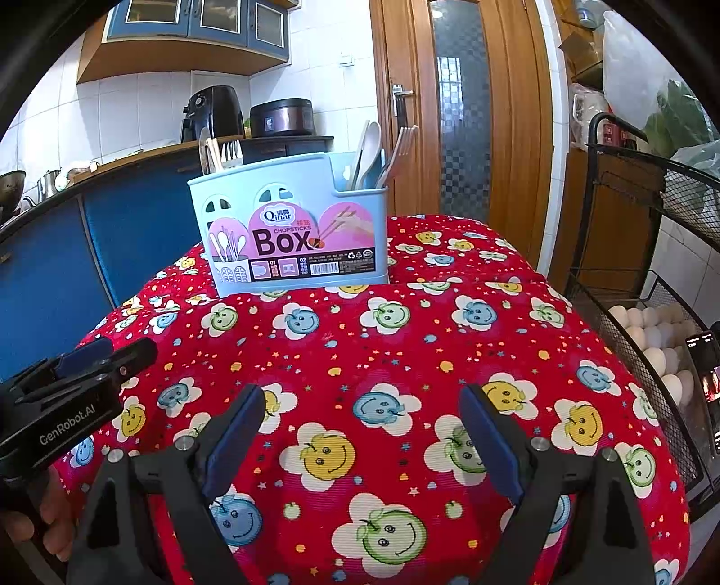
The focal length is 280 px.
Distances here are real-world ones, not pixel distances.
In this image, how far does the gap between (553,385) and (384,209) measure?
19.5 centimetres

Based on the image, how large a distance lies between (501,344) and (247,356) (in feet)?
0.613

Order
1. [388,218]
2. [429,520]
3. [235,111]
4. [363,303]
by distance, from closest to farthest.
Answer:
1. [429,520]
2. [363,303]
3. [388,218]
4. [235,111]

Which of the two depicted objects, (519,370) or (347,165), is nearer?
(519,370)

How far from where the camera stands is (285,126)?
3.320ft

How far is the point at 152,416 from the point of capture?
0.463ft

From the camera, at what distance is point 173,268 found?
1.286 ft

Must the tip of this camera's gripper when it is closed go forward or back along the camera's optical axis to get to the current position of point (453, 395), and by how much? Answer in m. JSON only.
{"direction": "forward", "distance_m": 0.022}

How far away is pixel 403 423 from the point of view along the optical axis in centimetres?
13.9

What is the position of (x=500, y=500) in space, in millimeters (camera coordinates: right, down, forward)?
(64, 87, 93)

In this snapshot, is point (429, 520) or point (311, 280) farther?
point (311, 280)

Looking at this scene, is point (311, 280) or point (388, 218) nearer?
point (311, 280)

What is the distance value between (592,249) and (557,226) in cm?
50.5

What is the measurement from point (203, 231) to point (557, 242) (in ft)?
4.414

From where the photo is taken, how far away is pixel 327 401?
0.158 m

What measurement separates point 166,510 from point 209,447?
89 millimetres

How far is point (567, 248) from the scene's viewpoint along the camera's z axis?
0.898 meters

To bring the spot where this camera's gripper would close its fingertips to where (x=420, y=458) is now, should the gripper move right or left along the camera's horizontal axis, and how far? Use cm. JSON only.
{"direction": "right", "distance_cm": 2.8}

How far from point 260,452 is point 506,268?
0.315 metres

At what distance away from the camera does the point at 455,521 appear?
0.090 meters

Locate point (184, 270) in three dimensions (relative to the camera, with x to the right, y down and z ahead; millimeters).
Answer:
(-290, -69, 385)

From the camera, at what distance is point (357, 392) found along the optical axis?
0.163 m

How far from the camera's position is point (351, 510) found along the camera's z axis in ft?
0.330

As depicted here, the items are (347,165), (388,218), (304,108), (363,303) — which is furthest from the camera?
(304,108)

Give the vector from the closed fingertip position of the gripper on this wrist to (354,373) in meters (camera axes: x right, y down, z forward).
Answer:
(-0.005, 0.003, 0.048)

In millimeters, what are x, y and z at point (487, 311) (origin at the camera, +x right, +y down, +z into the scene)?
(106, -1, 215)

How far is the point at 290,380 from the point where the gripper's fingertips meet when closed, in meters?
0.065
